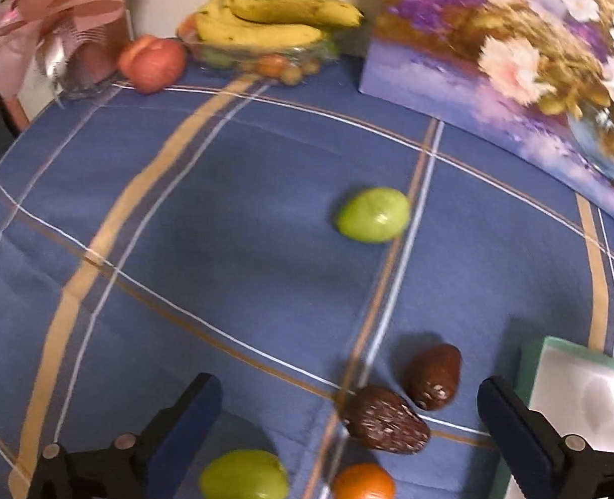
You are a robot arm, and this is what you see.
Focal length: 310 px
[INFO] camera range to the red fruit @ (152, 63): 12 in
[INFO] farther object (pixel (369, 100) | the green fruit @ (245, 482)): Pixel (369, 100)
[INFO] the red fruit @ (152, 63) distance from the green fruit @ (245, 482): 17 in
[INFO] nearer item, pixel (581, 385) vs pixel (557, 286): Pixel (581, 385)
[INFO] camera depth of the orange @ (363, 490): 5 in
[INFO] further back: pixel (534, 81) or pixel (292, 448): Pixel (534, 81)
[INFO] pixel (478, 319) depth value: 8 in
